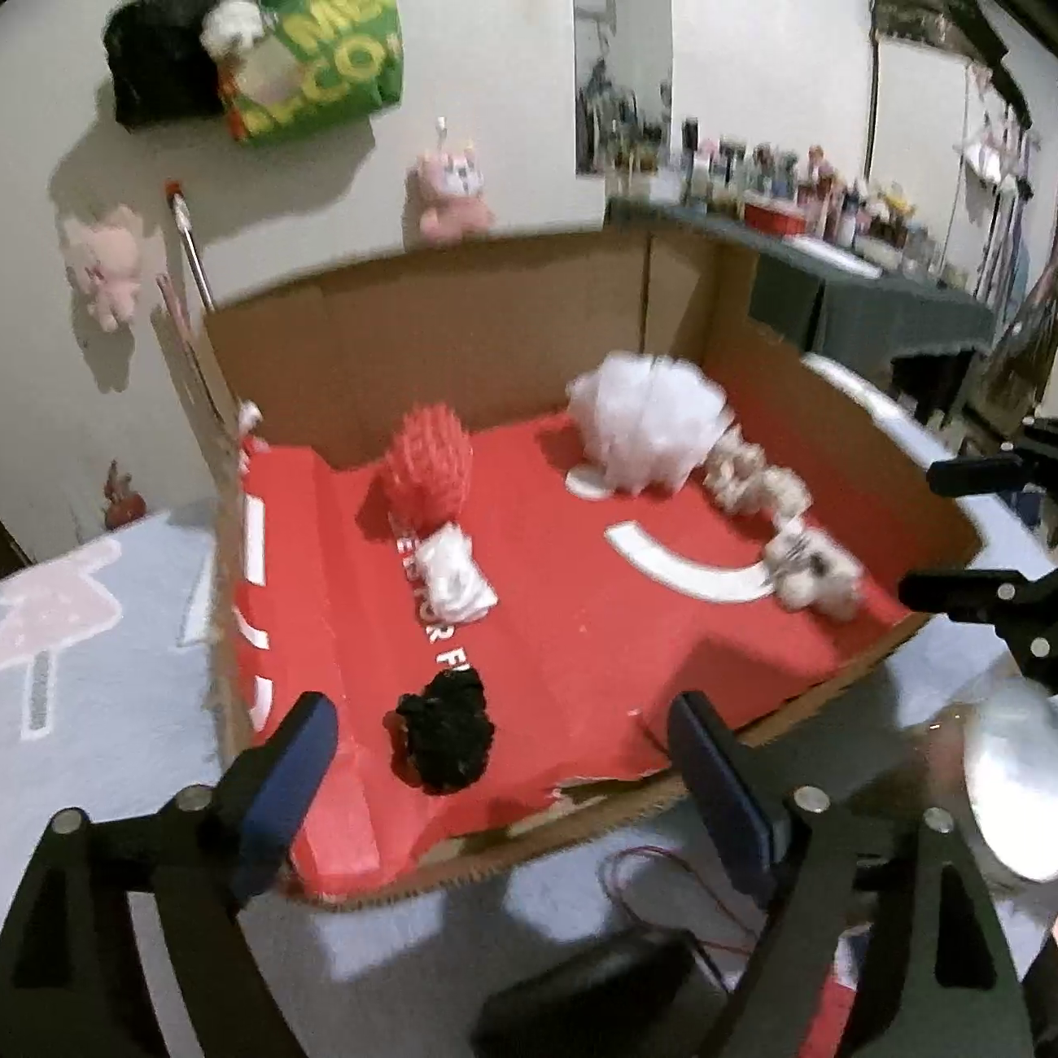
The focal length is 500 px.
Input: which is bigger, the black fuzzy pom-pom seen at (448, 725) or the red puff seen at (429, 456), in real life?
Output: the red puff
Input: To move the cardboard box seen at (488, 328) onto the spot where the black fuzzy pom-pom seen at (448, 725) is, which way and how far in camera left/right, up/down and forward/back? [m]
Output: left by 0.012 meters, down by 0.206 meters, back by 0.111 meters
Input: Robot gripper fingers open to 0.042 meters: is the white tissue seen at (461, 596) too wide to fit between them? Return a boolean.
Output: false
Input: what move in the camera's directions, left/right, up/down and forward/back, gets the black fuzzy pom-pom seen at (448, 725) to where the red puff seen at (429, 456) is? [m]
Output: left by 0.017 meters, up by 0.113 meters, forward by 0.070 meters
